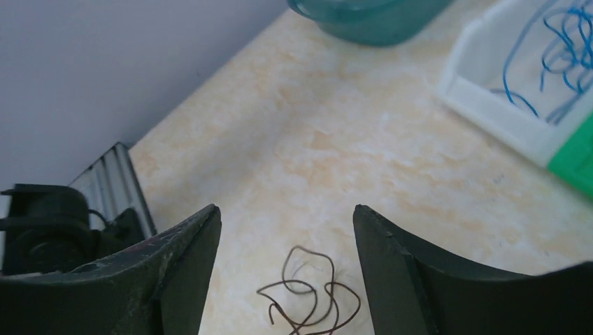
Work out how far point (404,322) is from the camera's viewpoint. 86 mm.
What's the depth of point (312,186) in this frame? 343 mm.
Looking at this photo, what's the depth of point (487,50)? 282 mm.
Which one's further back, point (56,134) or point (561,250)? Point (56,134).
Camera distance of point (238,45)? 635 mm.
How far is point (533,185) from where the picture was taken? 246 mm.
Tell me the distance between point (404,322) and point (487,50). 291 mm.
